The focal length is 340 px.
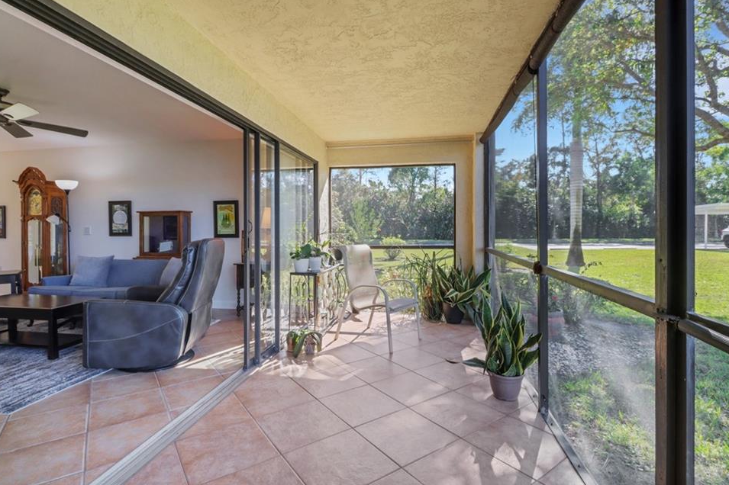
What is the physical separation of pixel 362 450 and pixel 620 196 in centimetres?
168

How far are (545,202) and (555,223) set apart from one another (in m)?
0.16

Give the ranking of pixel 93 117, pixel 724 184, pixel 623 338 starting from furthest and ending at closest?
pixel 93 117 → pixel 623 338 → pixel 724 184

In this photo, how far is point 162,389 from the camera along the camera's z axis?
2.53 meters

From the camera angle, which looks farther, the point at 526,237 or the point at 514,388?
the point at 526,237

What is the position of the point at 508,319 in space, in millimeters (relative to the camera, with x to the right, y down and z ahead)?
(929, 496, 2197)

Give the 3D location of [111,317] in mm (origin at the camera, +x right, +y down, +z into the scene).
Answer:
(-2007, 599, 2745)

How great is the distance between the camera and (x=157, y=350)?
279cm

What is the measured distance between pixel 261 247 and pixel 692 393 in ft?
9.00

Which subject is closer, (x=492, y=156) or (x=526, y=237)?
(x=526, y=237)

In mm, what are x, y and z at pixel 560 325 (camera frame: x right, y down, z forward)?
(1089, 460, 1881)

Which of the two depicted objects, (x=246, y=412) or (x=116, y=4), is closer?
(x=116, y=4)

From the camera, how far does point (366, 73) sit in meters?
2.66

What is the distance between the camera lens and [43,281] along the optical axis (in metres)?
4.52

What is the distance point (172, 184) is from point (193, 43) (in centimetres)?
363

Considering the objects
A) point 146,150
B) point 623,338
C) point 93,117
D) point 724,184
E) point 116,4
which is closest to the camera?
point 724,184

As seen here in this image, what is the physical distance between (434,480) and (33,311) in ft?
12.1

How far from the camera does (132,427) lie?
2013mm

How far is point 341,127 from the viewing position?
4127mm

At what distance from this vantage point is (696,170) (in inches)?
36.7

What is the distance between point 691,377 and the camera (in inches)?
37.5

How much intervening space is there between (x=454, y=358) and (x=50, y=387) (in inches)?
124

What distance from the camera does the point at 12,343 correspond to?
3.28 meters
